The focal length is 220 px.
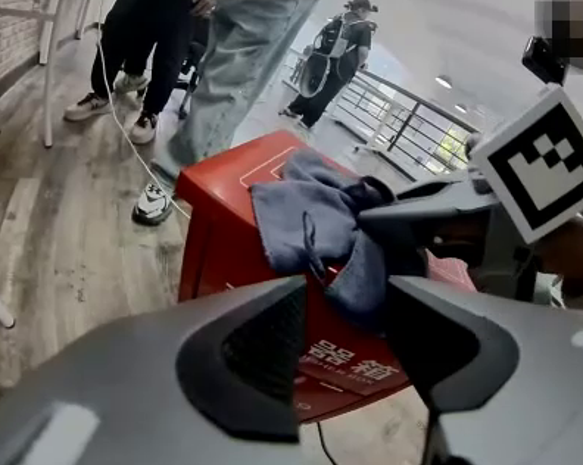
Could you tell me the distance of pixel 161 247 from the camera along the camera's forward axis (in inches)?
28.76

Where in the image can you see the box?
(242, 225)

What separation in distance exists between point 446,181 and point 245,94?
0.686 meters

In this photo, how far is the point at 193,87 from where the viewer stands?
4.597 ft

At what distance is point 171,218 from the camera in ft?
2.690

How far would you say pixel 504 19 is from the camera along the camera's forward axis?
1.408 metres

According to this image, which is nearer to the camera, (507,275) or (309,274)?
(507,275)

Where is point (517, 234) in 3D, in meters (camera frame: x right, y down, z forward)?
(0.131, 0.011, 0.093)

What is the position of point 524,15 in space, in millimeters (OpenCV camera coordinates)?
(3395, -3087, 1069)

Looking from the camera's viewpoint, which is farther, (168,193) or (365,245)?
(168,193)

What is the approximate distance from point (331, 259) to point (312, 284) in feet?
0.102

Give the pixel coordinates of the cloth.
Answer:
(315,211)

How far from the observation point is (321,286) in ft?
0.638

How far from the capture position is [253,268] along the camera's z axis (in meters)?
0.221

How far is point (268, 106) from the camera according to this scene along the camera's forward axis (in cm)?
235.2

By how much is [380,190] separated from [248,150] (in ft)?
0.516

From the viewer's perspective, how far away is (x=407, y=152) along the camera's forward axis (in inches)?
110.00

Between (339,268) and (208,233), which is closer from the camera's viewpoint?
(339,268)

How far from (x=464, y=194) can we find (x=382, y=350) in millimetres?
186
